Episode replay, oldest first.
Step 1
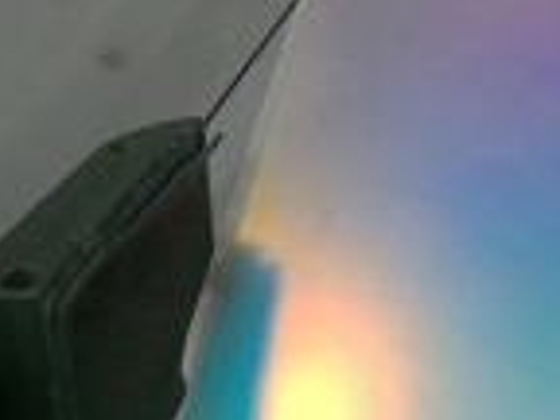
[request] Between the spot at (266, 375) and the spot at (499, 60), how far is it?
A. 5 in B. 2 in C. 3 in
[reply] B
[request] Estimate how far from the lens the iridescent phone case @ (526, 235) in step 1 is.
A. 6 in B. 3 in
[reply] B
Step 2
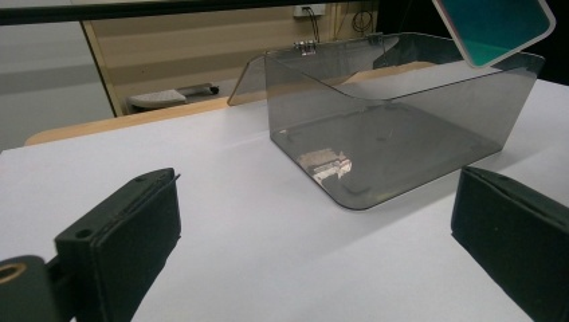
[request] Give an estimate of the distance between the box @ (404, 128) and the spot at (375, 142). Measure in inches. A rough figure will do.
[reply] 1 in
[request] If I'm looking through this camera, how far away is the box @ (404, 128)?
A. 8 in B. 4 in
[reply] A
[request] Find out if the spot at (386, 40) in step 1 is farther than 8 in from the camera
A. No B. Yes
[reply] A
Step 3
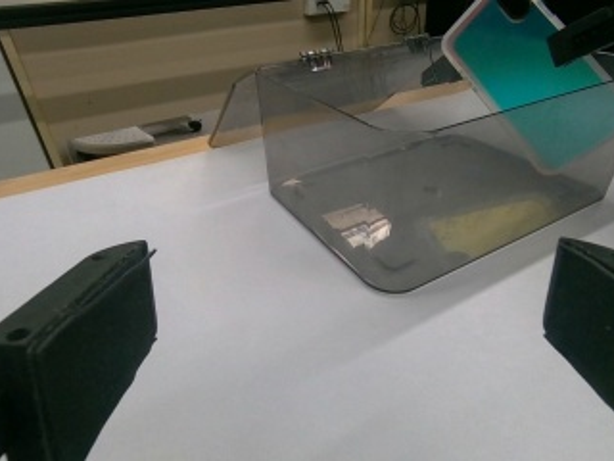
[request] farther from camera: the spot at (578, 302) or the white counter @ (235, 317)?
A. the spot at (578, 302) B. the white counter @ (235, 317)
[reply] B
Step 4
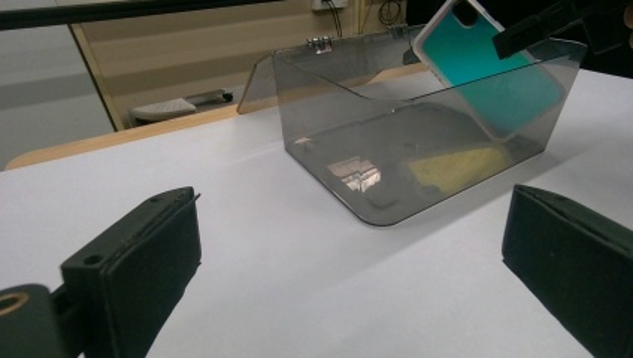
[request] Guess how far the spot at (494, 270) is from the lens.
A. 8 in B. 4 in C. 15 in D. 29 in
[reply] A
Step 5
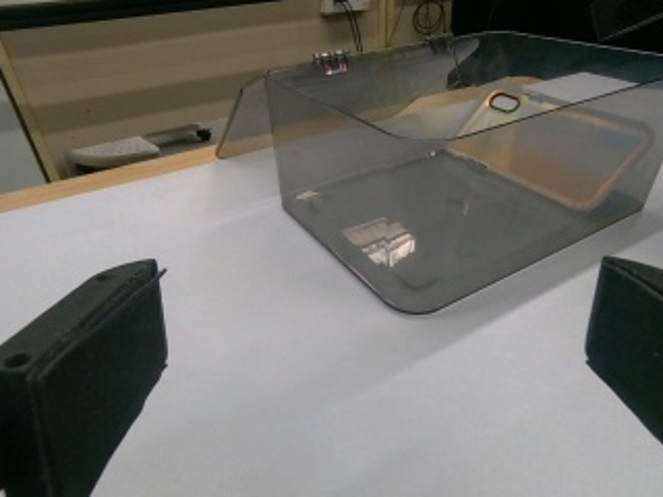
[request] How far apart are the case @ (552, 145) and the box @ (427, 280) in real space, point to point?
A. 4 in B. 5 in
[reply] A
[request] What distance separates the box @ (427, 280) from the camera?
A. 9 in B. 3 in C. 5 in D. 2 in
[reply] A
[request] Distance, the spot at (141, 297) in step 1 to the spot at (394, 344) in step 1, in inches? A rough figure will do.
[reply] 1 in
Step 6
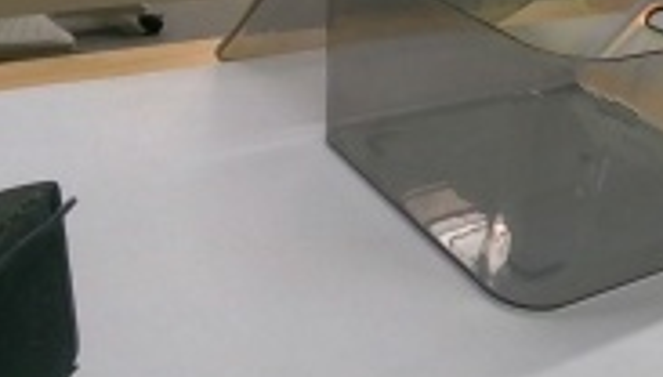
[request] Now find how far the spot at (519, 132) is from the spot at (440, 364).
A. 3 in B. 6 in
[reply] A
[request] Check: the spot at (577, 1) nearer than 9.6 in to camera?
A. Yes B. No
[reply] B
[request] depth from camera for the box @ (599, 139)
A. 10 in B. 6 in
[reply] A
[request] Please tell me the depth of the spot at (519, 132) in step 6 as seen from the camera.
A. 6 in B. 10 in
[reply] B
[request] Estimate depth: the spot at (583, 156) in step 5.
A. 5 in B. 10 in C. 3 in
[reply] B
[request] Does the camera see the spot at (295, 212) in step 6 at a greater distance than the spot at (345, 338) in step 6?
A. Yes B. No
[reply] A
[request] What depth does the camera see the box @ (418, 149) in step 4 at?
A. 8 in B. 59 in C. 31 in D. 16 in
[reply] A
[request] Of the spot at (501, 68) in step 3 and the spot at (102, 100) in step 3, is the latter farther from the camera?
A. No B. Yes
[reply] B
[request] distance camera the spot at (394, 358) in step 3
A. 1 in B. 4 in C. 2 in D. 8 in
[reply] D
